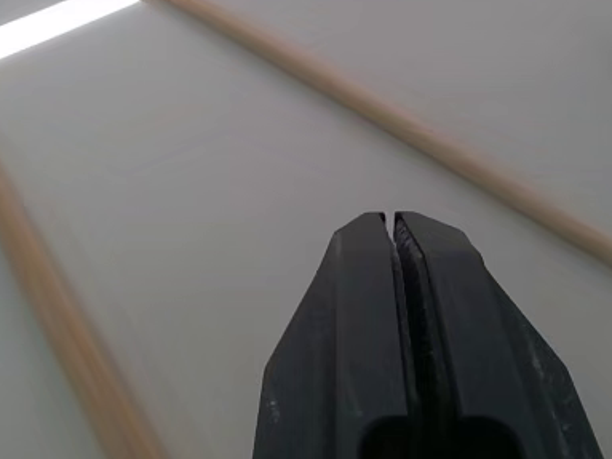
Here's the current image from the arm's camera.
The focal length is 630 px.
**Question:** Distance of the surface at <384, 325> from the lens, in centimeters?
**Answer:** 6.9 cm or so.

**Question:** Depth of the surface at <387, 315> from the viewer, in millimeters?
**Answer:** 70 mm or so.

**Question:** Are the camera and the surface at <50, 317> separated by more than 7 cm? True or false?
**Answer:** true

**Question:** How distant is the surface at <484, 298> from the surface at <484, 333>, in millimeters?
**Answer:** That's roughly 6 mm.

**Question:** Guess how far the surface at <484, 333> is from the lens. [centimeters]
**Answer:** The depth is 6.7 cm.

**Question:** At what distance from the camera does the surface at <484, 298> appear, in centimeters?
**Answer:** Close to 7.2 cm.

